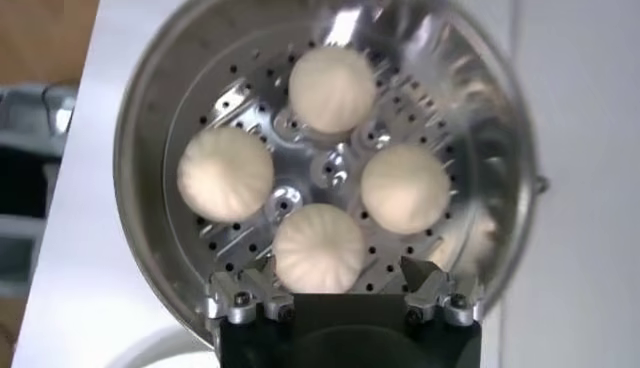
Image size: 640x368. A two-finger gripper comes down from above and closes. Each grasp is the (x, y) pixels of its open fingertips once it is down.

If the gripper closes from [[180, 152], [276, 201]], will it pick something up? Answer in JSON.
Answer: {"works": false, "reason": "blocked"}

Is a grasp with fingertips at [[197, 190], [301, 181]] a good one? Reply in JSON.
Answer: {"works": false, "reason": "finger_hits_object"}

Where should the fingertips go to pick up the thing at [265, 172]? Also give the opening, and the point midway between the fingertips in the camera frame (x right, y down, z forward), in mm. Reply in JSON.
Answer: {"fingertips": [[203, 226], [269, 140]], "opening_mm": 88, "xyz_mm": [-70, -3, 267]}

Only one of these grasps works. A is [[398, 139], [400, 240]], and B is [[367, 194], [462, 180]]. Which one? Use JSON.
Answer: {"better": "A", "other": "slips"}

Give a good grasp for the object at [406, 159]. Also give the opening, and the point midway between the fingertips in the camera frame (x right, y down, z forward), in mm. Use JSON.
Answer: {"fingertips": [[383, 141], [417, 240]], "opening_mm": 90, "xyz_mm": [66, 4, 283]}

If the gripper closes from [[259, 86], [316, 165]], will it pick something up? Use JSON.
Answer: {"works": false, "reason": "misses"}

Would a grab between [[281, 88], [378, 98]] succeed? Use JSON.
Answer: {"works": true}

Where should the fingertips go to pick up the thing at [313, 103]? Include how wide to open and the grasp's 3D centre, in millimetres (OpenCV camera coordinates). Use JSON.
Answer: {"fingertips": [[282, 78], [378, 110]], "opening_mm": 90, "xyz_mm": [6, -81, 290]}

